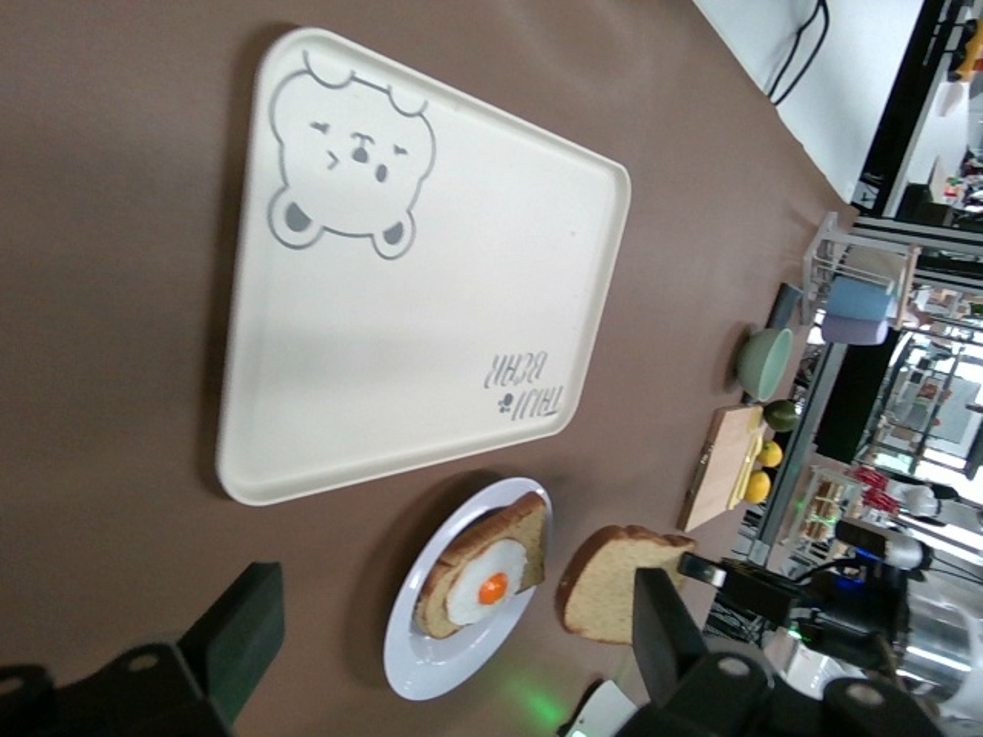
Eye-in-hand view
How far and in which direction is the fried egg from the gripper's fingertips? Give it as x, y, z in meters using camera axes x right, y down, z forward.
(0.004, 0.120, 0.368)
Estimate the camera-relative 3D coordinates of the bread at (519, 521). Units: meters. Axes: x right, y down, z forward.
(0.021, 0.132, 0.540)
